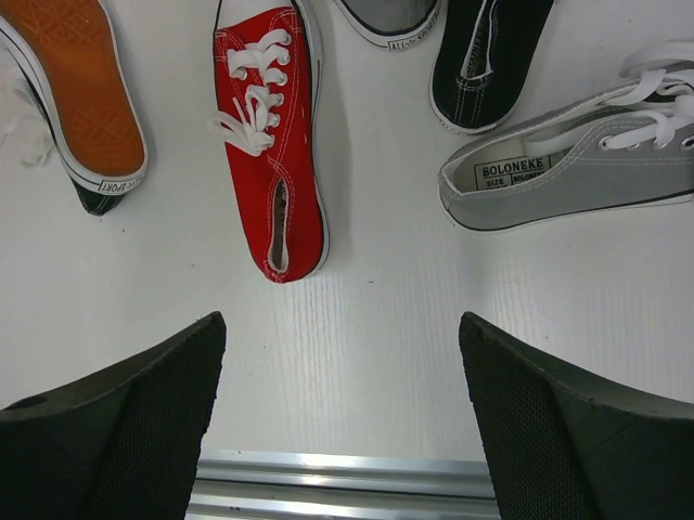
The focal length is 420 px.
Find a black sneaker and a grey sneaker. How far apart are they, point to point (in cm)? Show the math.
Black sneaker: at (492, 35), depth: about 25.6 cm
Grey sneaker: at (615, 148), depth: about 23.5 cm
Difference in the image plane: about 9.7 cm
Depth difference = 25.6 - 23.5 = 2.1 cm
Total distance = sqrt(difference in the image plane^2 + depth difference^2) = sqrt(9.7^2 + 2.1^2) = 9.9 cm
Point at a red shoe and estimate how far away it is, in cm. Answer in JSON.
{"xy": [268, 49], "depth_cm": 30.3}
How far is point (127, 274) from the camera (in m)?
0.40
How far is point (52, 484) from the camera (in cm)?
6.3
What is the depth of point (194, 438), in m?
0.12
